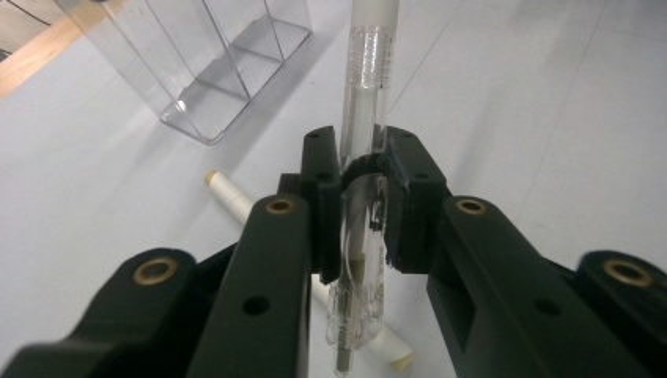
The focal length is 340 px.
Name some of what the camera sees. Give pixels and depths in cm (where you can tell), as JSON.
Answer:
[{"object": "white pen", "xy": [233, 196], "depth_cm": 19.2}, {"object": "white cap", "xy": [375, 11]}]

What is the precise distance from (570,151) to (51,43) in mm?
476

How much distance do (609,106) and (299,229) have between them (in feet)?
0.72

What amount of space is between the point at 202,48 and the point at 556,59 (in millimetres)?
221

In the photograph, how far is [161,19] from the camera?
16.1 cm

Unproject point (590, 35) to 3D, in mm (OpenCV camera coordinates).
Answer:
(173, -103, 228)

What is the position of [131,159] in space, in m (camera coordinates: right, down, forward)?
(-0.138, -0.020, 0.231)

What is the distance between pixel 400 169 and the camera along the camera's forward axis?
91mm

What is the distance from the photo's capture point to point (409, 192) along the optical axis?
0.274 feet

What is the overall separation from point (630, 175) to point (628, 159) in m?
0.01

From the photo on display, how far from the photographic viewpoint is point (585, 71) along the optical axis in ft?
0.70

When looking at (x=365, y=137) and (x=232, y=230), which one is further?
(x=232, y=230)

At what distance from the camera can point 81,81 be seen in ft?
0.93

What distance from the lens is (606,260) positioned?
2.56 inches

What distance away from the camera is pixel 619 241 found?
16.1 centimetres

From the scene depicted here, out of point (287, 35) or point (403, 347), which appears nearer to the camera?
point (403, 347)

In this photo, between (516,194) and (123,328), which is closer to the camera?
(123,328)

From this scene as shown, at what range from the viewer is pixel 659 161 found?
17.8 cm
